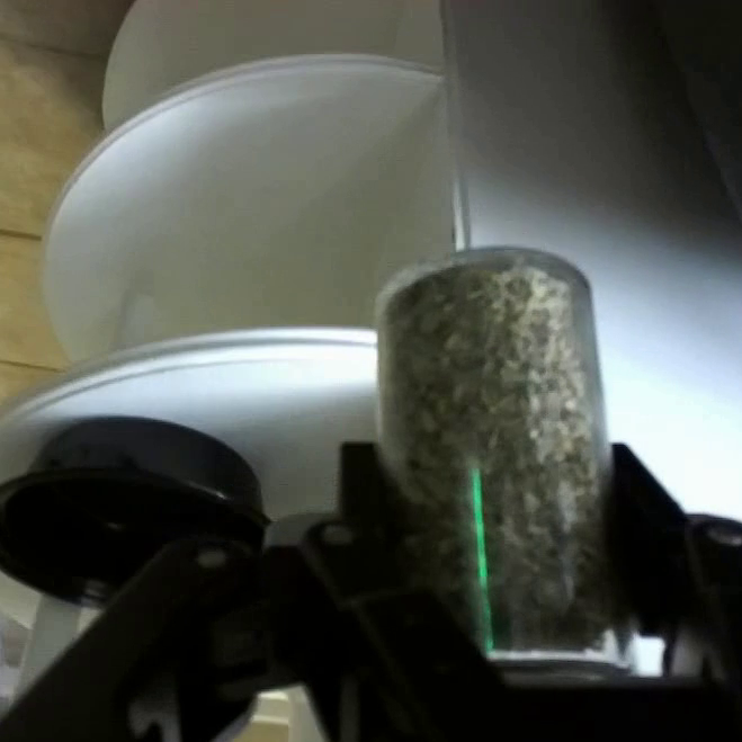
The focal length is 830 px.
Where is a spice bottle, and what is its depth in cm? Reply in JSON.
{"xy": [494, 372], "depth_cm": 14.9}
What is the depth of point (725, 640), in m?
0.095
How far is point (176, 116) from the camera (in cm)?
60.7
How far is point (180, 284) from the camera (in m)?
0.746
